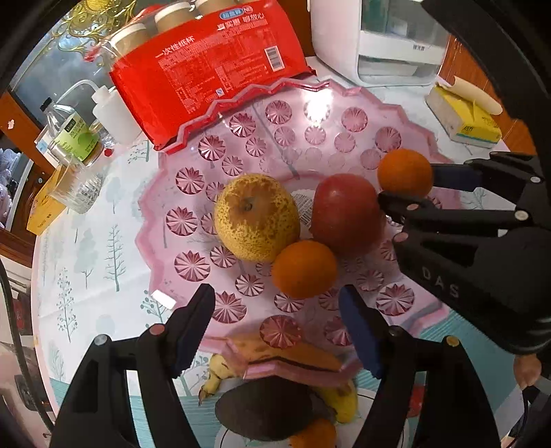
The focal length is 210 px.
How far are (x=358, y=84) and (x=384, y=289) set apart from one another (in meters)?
0.329

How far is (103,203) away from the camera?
0.851 feet

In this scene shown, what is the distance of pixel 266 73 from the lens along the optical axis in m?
0.249

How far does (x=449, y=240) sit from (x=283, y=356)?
106mm

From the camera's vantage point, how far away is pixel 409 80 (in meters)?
0.271

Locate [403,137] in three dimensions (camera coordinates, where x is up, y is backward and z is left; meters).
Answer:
(0.097, -0.169, -0.130)

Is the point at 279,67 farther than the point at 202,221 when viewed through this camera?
Yes

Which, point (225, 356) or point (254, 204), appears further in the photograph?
point (254, 204)

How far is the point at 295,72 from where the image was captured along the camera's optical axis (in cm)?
26.9

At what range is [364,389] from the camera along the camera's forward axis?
0.141 meters

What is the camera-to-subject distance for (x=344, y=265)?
17.2 centimetres

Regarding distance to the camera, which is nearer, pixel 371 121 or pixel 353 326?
pixel 353 326

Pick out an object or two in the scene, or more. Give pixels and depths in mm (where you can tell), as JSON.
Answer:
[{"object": "dark fruit", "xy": [269, 410], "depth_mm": 106}, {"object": "red apple", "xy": [346, 212], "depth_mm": 140}, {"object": "bananas", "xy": [339, 403], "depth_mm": 120}, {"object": "speckled pear", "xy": [257, 217], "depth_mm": 145}, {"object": "bench", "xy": [90, 248]}]

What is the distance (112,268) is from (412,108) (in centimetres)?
51.4

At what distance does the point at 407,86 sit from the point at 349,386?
19.16 inches

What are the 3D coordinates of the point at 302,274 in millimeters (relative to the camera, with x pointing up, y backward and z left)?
(-27, -138, -19)

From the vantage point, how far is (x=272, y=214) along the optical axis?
0.477 feet

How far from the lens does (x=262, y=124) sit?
0.214m
